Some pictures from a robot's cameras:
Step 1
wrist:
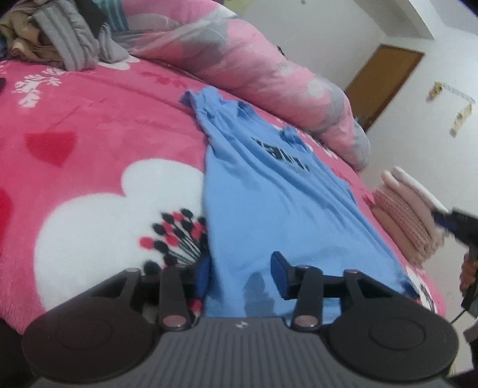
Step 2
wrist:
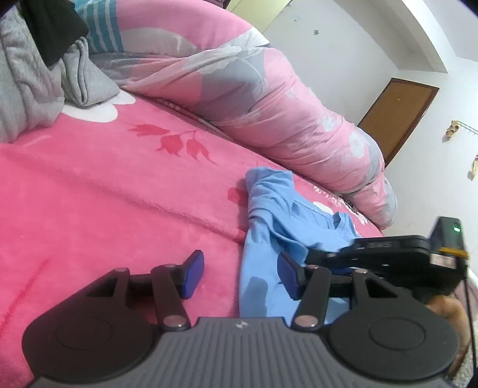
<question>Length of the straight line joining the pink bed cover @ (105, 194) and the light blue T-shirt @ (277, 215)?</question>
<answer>approximately 16.6 cm</answer>
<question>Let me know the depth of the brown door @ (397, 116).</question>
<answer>approximately 183.8 cm</answer>
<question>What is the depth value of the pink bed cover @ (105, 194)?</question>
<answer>approximately 15.0 cm</answer>
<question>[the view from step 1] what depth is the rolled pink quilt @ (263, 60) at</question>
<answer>approximately 60.1 cm</answer>
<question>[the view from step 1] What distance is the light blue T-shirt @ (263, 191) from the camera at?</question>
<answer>approximately 25.5 cm</answer>
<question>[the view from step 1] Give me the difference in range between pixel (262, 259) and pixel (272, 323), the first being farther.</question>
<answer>approximately 11.1 cm</answer>
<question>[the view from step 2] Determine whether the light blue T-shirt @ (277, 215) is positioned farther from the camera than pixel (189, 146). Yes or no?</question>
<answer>no</answer>
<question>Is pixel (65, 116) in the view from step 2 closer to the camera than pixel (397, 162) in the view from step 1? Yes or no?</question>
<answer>yes</answer>
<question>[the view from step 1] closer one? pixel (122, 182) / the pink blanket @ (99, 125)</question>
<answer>pixel (122, 182)</answer>
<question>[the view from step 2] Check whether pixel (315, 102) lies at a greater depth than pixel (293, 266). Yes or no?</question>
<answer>yes</answer>
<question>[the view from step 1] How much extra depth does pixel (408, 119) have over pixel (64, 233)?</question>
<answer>approximately 141.2 cm</answer>
